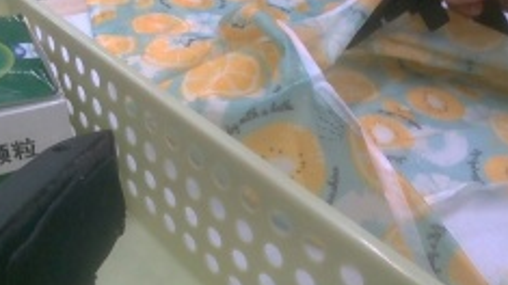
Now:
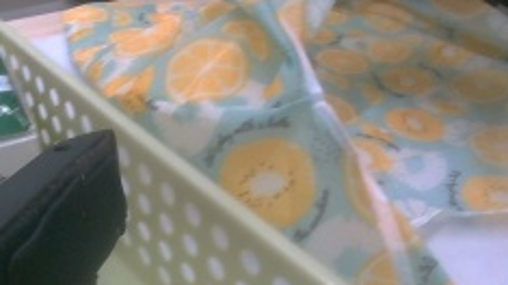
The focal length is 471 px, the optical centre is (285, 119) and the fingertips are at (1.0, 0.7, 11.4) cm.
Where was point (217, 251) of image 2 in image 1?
[245, 213]
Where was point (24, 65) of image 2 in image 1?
[49, 36]
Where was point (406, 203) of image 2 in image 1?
[430, 177]
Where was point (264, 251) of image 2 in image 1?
[296, 212]
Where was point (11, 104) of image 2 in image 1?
[39, 70]
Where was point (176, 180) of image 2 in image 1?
[204, 142]
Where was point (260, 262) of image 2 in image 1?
[291, 223]
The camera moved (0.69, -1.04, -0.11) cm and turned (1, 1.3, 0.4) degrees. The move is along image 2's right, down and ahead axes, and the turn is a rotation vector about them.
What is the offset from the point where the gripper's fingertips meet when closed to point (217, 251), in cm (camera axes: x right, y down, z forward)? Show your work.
Same point in image 1: (245, 213)
Lens distortion: small
Corrected for the turn = (245, 213) rotated by (-1, -1.3, -0.4) degrees = (235, 222)
Parallax in y = 222 − 251 = -29 px
Pixels from centre = 222 − 119 = 103 px
Depth = (focal length × move down − pixels from centre × move ahead) ÷ parallax = (471 × (-1.04) − 103 × (-0.11)) ÷ (-29) = (-489.84 − (-11.33)) ÷ (-29) = -478.51 ÷ (-29) = 16.5 cm
Right of the camera = (x − centre x) × depth ÷ focal length = (217 − 285) × 16.5 ÷ 471 = -2.4 cm
Down from the camera = (y − centre y) × depth ÷ focal length = (251 − 119) × 16.5 ÷ 471 = 4.6 cm
From the fingertips = (right, down, depth) − fingertips = (-2.4, 4.6, 16.5) − (1.0, 0.7, 11.4) = (-3.4, 3.9, 5.1) cm
Between the fingers? no
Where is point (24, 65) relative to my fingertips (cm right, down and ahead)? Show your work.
Same point in image 1: (49, 36)
Lens distortion: small
Corrected for the turn = (49, 36) rotated by (-1, -1.3, -0.4) degrees = (36, 45)
Parallax in y = 45 − 65 = -20 px
Pixels from centre = 45 − 119 = -74 px
Depth = (focal length × move down − pixels from centre × move ahead) ÷ parallax = (471 × (-1.04) − (-74) × (-0.11)) ÷ (-20) = (-489.84 − 8.14) ÷ (-20) = -497.98 ÷ (-20) = 24.9 cm
Right of the camera = (x − centre x) × depth ÷ focal length = (24 − 285) × 24.9 ÷ 471 = -13.8 cm
Down from the camera = (y − centre y) × depth ÷ focal length = (65 − 119) × 24.9 ÷ 471 = -2.9 cm
From the fingertips = (right, down, depth) − fingertips = (-13.8, -2.9, 24.9) − (1.0, 0.7, 11.4) = (-14.8, -3.6, 13.5) cm
Between the fingers? no
